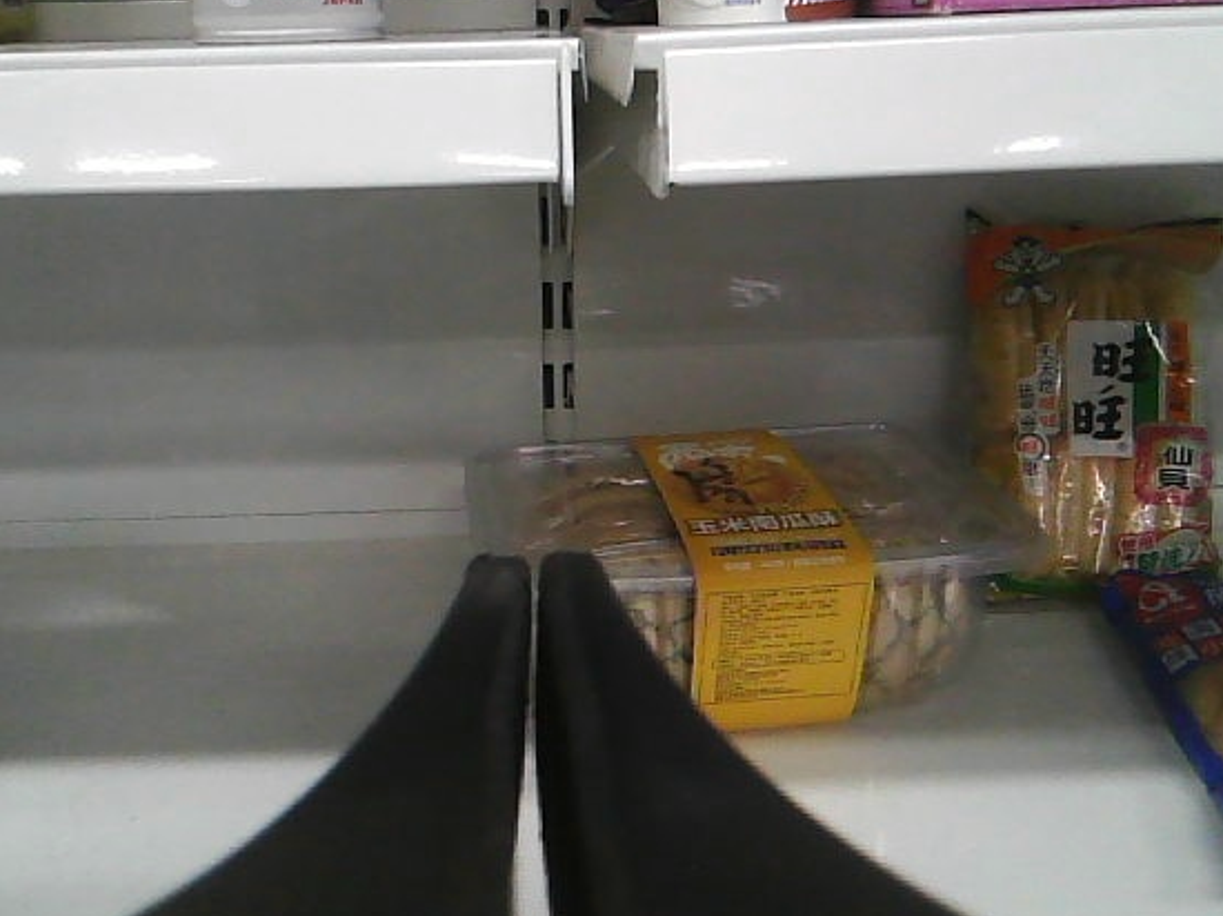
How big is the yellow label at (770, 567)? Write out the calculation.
Real span ≈ 14.7 cm
Opposite edges: (740, 431), (805, 724)
Span in pixels = √((805 - 740)² + (724 - 431)²) = 300 px
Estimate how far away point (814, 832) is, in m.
0.069
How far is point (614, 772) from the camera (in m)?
0.076
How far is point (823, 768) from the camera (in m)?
0.454
